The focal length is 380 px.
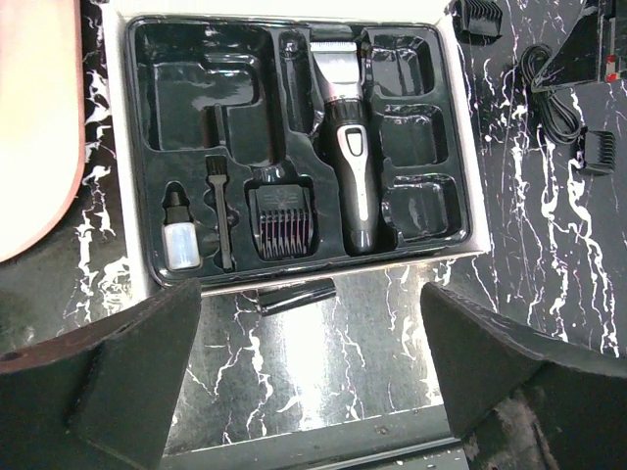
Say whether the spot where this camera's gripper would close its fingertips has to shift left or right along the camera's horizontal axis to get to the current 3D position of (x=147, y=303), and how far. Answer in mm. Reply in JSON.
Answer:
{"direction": "left", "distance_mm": 48}

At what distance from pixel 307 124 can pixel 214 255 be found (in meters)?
0.124

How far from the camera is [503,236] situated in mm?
390

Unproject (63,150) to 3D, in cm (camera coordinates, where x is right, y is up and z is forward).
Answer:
(-18.1, 6.4, 27.2)

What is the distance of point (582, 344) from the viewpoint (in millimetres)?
403

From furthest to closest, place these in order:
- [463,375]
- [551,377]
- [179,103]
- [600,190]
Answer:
1. [600,190]
2. [179,103]
3. [463,375]
4. [551,377]

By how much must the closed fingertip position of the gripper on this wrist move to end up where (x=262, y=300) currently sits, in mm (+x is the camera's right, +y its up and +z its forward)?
(-42, -32, 169)

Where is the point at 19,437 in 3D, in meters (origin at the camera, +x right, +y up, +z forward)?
(-0.047, -0.032, 0.061)

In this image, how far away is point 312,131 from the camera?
30.0 centimetres

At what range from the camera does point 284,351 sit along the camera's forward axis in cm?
32.6

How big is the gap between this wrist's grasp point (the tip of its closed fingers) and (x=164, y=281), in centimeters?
14.7

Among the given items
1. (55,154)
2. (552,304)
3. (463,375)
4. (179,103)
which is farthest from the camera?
(552,304)

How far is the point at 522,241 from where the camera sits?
39.5cm

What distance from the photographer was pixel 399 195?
0.324 metres

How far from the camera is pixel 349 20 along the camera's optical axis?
0.312 metres

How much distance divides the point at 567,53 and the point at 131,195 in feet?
1.322

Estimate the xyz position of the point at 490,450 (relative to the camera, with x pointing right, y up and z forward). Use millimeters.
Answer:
(42, -51, 91)

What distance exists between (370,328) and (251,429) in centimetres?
13.3

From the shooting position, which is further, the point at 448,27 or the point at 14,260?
the point at 448,27

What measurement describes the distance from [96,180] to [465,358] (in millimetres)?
302

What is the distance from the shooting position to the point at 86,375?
7.5 centimetres

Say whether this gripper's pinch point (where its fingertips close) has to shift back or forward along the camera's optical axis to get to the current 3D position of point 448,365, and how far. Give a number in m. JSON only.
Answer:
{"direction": "back", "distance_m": 0.030}

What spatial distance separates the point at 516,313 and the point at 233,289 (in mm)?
292

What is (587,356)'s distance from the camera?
0.246ft

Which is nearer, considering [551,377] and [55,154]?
[551,377]

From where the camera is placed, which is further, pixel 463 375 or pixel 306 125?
pixel 306 125
